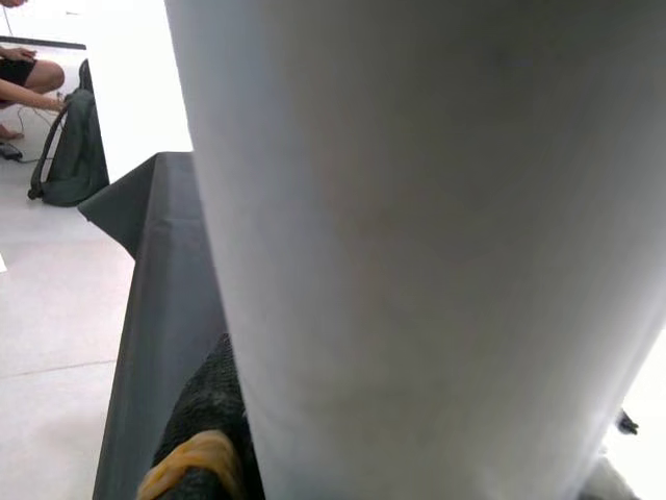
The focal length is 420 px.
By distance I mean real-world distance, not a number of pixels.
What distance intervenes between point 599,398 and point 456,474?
2.5 cm

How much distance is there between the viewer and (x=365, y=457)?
0.062 metres

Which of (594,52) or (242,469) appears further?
(242,469)

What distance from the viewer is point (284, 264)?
0.059 meters

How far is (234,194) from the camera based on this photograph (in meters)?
0.063

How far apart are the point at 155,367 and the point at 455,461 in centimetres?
22.7

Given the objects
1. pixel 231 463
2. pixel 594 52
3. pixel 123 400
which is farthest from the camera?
pixel 123 400

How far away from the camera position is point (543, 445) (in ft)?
0.210

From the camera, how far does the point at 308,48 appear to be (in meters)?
0.045

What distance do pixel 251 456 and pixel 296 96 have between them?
0.181ft

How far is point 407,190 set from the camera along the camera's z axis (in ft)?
0.152

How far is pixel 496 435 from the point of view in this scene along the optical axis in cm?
6.2

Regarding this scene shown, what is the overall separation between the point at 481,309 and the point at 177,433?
0.049 meters

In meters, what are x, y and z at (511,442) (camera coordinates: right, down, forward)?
(0.027, 0.029, 0.063)

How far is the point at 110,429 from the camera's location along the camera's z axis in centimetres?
22.9

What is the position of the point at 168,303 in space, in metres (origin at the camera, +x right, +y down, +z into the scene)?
(-0.112, 0.039, 0.291)

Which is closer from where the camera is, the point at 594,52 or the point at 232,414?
the point at 594,52

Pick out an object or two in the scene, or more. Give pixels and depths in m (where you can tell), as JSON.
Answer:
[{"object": "bag", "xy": [73, 156]}, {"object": "leg", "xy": [416, 240], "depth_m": 0.049}]
